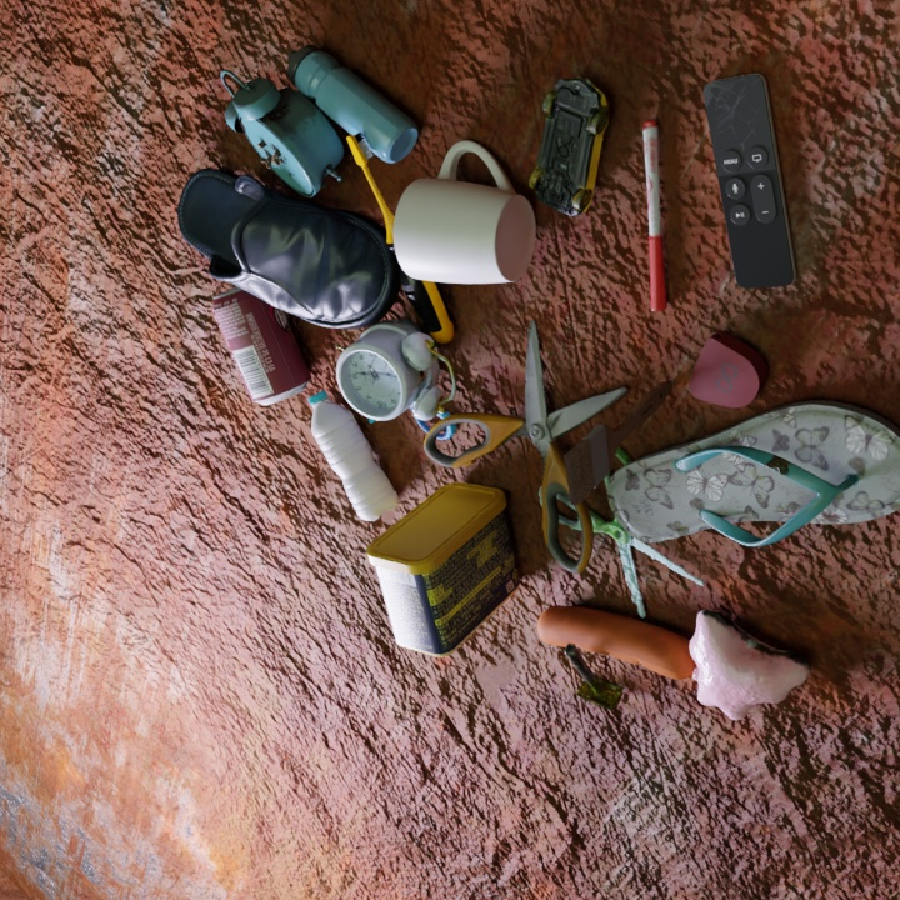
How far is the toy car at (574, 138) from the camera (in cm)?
84.8
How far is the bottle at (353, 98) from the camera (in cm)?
94.4
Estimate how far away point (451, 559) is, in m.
1.020
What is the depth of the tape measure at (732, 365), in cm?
86.4
